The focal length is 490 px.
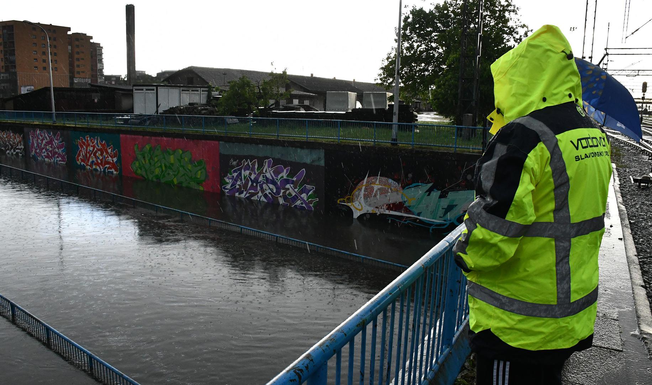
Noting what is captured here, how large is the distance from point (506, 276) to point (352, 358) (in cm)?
89

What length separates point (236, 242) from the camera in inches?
693

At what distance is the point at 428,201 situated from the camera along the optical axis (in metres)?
17.7

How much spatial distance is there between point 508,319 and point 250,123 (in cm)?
2223

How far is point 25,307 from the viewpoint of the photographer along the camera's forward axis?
40.2 ft

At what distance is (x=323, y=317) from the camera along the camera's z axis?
1170 cm

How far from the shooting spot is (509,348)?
2197mm

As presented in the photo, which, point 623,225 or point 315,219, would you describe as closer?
point 623,225

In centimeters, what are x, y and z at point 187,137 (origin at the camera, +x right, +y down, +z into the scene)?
(-753, -300, 2678)

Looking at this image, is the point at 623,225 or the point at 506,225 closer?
the point at 506,225

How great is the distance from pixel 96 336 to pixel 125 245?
6.94m

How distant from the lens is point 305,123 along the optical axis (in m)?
21.3

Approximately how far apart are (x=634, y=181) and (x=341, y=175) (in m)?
10.2

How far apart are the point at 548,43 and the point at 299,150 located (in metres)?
19.4

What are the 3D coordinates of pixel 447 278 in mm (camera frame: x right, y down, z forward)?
(873, 622, 3555)

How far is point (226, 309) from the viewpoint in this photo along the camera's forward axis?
12102 millimetres

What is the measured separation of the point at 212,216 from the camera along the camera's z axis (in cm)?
2077

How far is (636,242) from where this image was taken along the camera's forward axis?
8375 millimetres

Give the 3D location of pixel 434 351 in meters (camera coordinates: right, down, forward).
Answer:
(0.75, 1.10, 3.42)

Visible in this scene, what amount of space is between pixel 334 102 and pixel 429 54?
32.4 ft

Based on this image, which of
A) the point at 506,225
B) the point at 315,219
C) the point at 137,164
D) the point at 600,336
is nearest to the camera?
the point at 506,225

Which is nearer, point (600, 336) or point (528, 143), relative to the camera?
point (528, 143)

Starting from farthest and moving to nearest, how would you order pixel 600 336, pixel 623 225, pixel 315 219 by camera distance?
pixel 315 219 > pixel 623 225 > pixel 600 336
